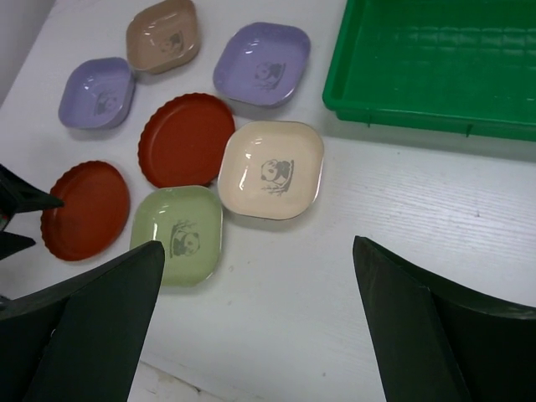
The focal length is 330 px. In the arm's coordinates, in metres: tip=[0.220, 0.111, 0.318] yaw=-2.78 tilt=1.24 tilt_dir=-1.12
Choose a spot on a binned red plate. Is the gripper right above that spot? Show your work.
Binned red plate: pixel (185, 137)
Where the gripper would land: (329, 296)
Offset right in the image ≈ -0.214 m
Offset up in the image ≈ 0.259 m
Image right, in the arm's axes = (cos(yaw), sin(yaw)) = (cos(-2.78), sin(-2.78)) = (-0.935, -0.354)
Image up, in the arm's axes = (-sin(yaw), cos(yaw)) = (0.354, -0.935)
Move = offset right × image right + offset up × image up = -0.214 × (-0.935, -0.354) + 0.259 × (0.354, -0.935) = (0.292, -0.166) m
New position = tip + move = (0.220, 0.111) + (0.292, -0.166) = (0.512, -0.055) m
Length of the move = √(0.292² + (-0.166)²) = 0.336 m
Lined up (within 0.02 m)? 0.336 ≥ 0.02, so no
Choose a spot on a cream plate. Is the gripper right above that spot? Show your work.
Cream plate: pixel (270, 171)
Where the gripper would land: (329, 296)
Offset right in the image ≈ -0.071 m
Offset up in the image ≈ 0.180 m
Image right, in the arm's axes = (cos(yaw), sin(yaw)) = (cos(-2.78), sin(-2.78)) = (-0.935, -0.354)
Image up, in the arm's axes = (-sin(yaw), cos(yaw)) = (0.354, -0.935)
Move = offset right × image right + offset up × image up = -0.071 × (-0.935, -0.354) + 0.180 × (0.354, -0.935) = (0.130, -0.143) m
New position = tip + move = (0.220, 0.111) + (0.130, -0.143) = (0.350, -0.032) m
Length of the move = √(0.130² + (-0.143)²) = 0.193 m
Lined up (within 0.02 m)? 0.193 ≥ 0.02, so no
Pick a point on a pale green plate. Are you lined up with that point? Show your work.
Pale green plate: pixel (181, 217)
Where the gripper would land: (329, 296)
Offset right in the image ≈ -0.214 m
Offset up in the image ≈ 0.123 m
Image right, in the arm's axes = (cos(yaw), sin(yaw)) = (cos(-2.78), sin(-2.78)) = (-0.935, -0.354)
Image up, in the arm's axes = (-sin(yaw), cos(yaw)) = (0.354, -0.935)
Move = offset right × image right + offset up × image up = -0.214 × (-0.935, -0.354) + 0.123 × (0.354, -0.935) = (0.244, -0.039) m
New position = tip + move = (0.220, 0.111) + (0.244, -0.039) = (0.464, 0.072) m
Length of the move = √(0.244² + (-0.039)²) = 0.247 m
Lined up (within 0.02 m)? 0.247 ≥ 0.02, so no
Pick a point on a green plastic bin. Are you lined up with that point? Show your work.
Green plastic bin: pixel (430, 64)
Where the gripper would land: (329, 296)
Offset right in the image ≈ 0.169 m
Offset up in the image ≈ 0.308 m
Image right, in the arm's axes = (cos(yaw), sin(yaw)) = (cos(-2.78), sin(-2.78)) = (-0.935, -0.354)
Image up, in the arm's axes = (-sin(yaw), cos(yaw)) = (0.354, -0.935)
Move = offset right × image right + offset up × image up = 0.169 × (-0.935, -0.354) + 0.308 × (0.354, -0.935) = (-0.049, -0.348) m
New position = tip + move = (0.220, 0.111) + (-0.049, -0.348) = (0.171, -0.237) m
Length of the move = √((-0.049)² + (-0.348)²) = 0.351 m
Lined up (within 0.02 m)? 0.351 ≥ 0.02, so no
